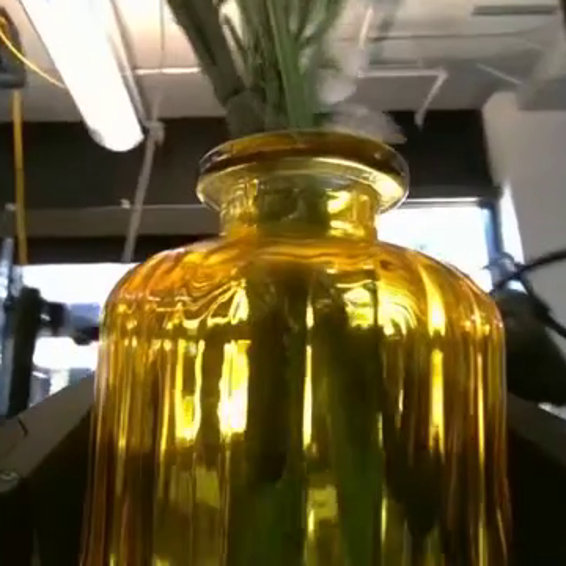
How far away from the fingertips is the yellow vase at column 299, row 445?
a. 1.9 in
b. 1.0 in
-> a. 1.9 in
